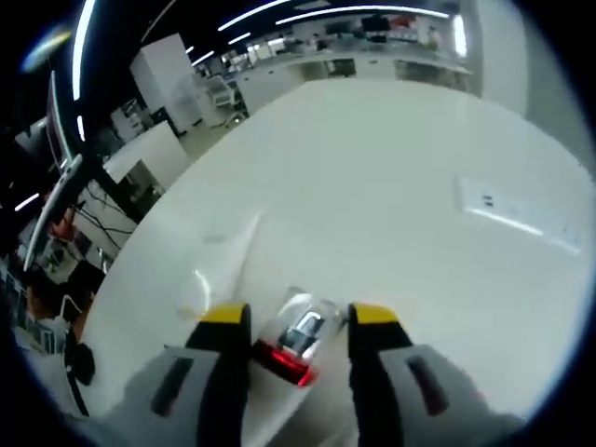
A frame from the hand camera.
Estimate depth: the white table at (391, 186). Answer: I'd estimate 0.182 metres.
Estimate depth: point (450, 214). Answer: I'd estimate 0.143 metres.
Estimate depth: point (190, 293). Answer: I'd estimate 0.159 metres.
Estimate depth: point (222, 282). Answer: I'd estimate 0.160 metres.
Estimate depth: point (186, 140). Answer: I'd estimate 3.055 metres.
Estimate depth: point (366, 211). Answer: I'd estimate 0.171 metres.
